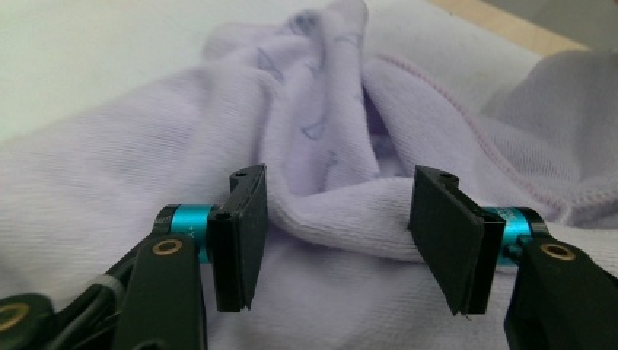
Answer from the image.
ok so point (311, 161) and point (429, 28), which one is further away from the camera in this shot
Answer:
Point (429, 28).
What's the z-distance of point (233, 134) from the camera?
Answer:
Roughly 5 in.
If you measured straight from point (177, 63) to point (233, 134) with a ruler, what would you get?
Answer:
Roughly 5 in.
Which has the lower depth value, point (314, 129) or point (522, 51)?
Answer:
Point (314, 129).
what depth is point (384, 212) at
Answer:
Roughly 4 in.
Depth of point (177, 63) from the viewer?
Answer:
Roughly 8 in.
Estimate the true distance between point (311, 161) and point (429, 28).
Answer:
Roughly 9 in.
